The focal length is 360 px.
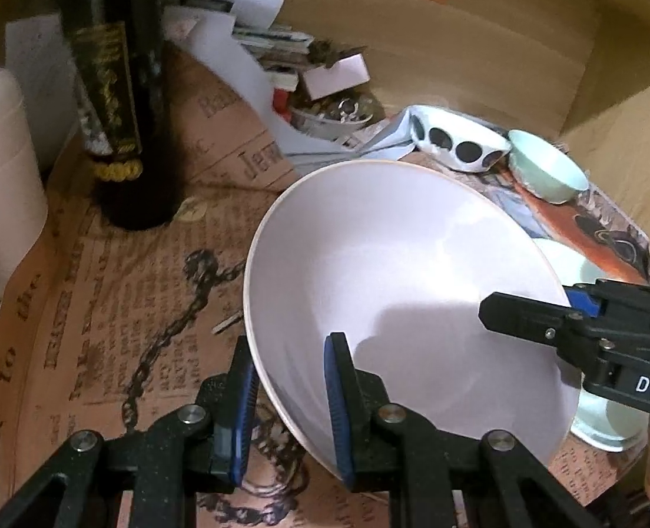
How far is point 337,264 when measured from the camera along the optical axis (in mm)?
170

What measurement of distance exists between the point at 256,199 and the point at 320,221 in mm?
143

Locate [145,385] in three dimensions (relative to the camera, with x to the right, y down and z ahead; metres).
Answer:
(-0.092, 0.064, 0.165)

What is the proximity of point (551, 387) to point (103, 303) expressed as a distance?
0.253 meters

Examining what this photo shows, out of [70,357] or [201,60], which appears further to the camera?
[201,60]

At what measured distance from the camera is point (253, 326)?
10.9 centimetres

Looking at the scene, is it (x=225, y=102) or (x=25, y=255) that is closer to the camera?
(x=25, y=255)

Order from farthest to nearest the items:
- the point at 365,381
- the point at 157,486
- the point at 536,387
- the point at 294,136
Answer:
the point at 294,136 → the point at 536,387 → the point at 365,381 → the point at 157,486

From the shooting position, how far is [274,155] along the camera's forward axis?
285 millimetres

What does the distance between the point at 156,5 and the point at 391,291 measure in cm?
22.3

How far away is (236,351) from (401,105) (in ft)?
1.493

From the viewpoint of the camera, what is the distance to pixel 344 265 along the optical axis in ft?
0.566

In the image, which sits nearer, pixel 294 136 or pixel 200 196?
pixel 200 196

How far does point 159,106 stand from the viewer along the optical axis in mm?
211

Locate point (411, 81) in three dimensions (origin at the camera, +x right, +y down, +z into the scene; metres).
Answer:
(0.123, -0.246, 0.441)

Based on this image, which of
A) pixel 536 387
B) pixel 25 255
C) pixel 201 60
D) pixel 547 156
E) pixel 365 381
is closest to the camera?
pixel 365 381

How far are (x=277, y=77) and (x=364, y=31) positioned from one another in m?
0.161

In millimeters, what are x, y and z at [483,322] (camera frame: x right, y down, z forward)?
(77, 29, 163)

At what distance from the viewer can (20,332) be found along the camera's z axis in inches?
6.10

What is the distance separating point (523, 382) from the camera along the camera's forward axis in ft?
0.469

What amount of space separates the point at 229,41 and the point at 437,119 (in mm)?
315

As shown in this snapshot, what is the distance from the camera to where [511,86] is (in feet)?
1.513

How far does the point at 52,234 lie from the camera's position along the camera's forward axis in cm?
19.4
